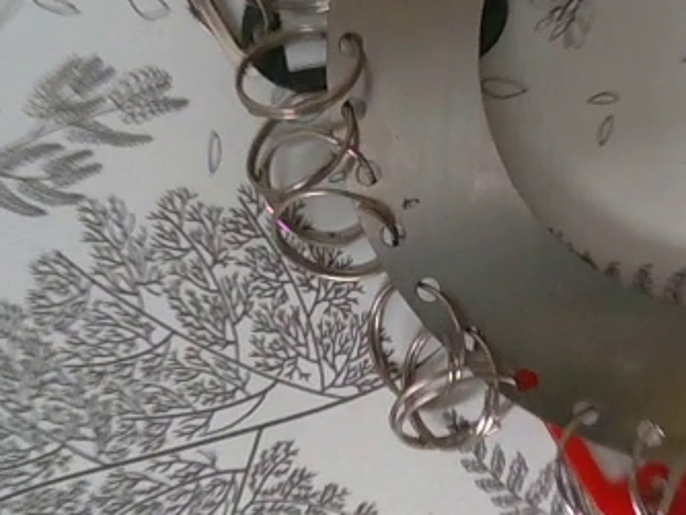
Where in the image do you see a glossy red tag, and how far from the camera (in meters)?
[613,485], 0.137 meters

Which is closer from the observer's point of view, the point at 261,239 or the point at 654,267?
the point at 654,267

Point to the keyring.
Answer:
[448,208]

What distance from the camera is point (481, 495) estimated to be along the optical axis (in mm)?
147

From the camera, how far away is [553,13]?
140mm

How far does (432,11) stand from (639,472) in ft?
0.291

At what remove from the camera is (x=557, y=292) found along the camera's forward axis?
0.436 ft

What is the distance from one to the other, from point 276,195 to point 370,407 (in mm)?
43

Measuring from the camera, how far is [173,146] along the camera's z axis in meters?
0.163

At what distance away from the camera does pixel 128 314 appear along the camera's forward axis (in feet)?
0.548

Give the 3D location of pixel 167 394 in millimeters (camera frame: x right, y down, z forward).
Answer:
(-34, 28, 165)

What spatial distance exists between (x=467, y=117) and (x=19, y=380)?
10.8 cm

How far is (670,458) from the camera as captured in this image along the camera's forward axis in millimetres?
127

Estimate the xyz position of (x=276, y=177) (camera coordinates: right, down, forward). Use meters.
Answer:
(-0.012, -0.015, 0.156)

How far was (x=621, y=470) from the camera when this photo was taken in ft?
0.449

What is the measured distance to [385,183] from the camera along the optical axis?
14.3cm

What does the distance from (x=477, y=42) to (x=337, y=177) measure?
3.6 centimetres

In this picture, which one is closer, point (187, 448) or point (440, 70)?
point (440, 70)

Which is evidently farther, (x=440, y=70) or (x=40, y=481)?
(x=40, y=481)
